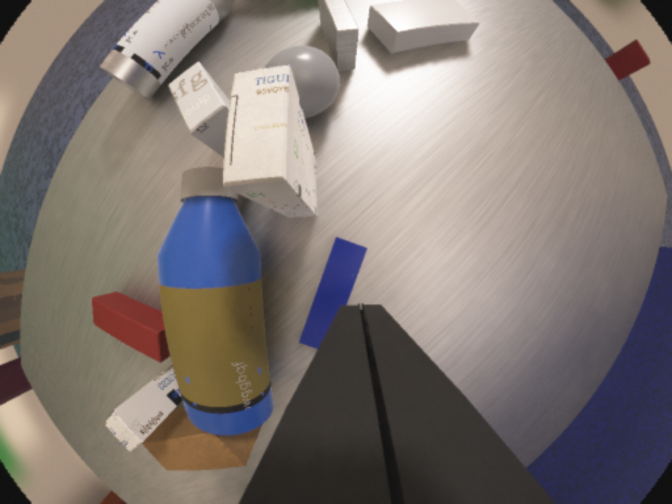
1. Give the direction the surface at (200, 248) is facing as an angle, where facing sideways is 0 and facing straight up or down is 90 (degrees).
55
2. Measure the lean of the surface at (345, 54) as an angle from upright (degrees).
0
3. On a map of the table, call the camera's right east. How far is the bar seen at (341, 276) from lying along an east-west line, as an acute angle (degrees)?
70
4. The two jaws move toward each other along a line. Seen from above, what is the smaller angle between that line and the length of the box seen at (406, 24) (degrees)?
27
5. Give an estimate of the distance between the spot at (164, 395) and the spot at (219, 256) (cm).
10
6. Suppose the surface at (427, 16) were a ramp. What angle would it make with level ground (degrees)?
0
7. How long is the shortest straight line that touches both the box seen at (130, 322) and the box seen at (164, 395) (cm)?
1
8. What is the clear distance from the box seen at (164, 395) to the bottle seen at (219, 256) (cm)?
1
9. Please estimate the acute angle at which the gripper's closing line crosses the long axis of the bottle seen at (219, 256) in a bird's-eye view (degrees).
90
